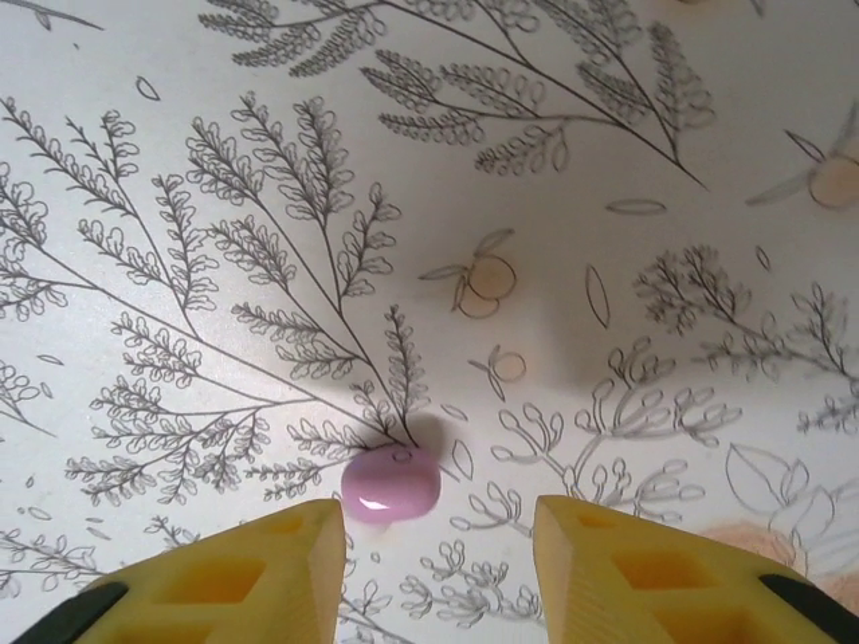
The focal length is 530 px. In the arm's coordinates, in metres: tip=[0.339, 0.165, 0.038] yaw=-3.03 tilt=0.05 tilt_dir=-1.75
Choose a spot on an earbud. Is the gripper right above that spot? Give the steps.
Earbud: at (391, 487)
Going straight down, the gripper lands at: (436, 436)
Gap right in the image ≈ -0.010 m
Gap up in the image ≈ -0.005 m
Image right, in the arm's axes = (cos(yaw), sin(yaw)) = (cos(-3.03), sin(-3.03)) = (-0.994, -0.111)
Image up, in the arm's axes = (-sin(yaw), cos(yaw)) = (0.111, -0.994)
Move = gap right × image right + gap up × image up = -0.010 × (-0.994, -0.111) + (-0.005) × (0.111, -0.994) = (0.009, 0.006) m
New position = tip + move = (0.339, 0.165) + (0.009, 0.006) = (0.348, 0.171) m
Distance to move = √(0.009² + 0.006²) = 0.011 m
Lined up (within 0.02 m)? 0.011 < 0.02, so yes
